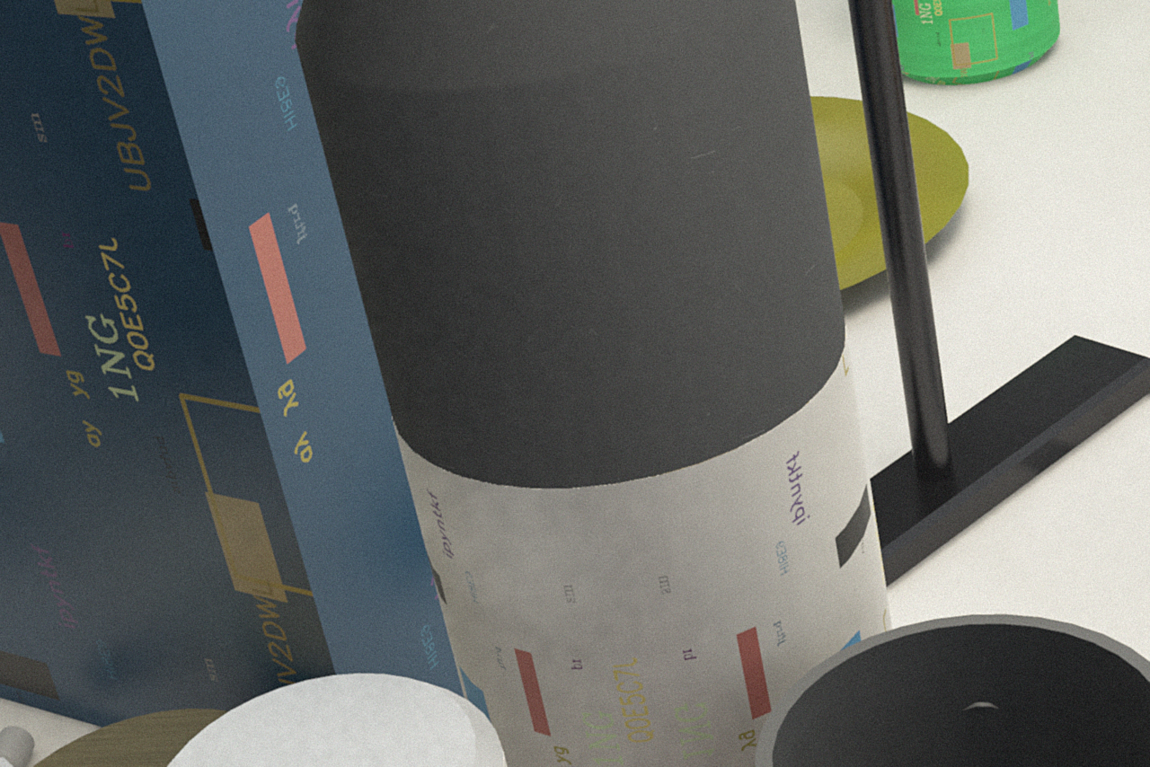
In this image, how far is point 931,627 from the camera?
45.9 centimetres

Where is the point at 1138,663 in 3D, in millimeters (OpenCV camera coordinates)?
(98, 49, 439)

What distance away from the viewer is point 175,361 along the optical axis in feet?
1.903

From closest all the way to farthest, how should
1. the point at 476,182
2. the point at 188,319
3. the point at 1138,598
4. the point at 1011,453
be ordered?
the point at 476,182
the point at 188,319
the point at 1138,598
the point at 1011,453

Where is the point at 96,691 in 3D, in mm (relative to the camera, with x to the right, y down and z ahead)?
(-128, 82, 672)

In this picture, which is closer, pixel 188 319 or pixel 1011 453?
pixel 188 319

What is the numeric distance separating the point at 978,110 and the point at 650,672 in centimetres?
49.7

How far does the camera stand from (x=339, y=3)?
1.388ft

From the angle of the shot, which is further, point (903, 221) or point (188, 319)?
point (903, 221)

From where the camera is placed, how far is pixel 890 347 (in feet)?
2.559

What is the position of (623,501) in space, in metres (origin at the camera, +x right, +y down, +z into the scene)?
(0.009, 0.021, 0.445)

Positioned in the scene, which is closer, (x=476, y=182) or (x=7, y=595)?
(x=476, y=182)

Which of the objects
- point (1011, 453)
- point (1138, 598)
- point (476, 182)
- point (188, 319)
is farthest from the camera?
point (1011, 453)

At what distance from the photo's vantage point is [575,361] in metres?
0.431

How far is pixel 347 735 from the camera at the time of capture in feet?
1.476

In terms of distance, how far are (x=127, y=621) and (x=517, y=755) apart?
18.8 cm

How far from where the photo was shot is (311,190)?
0.577m

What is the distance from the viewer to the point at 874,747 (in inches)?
18.40

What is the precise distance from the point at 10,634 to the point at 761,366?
0.311 m

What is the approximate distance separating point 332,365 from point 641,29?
0.203 meters

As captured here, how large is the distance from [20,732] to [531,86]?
0.332 metres

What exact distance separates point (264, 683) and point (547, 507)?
20.0 cm

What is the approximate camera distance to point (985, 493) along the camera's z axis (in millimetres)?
685
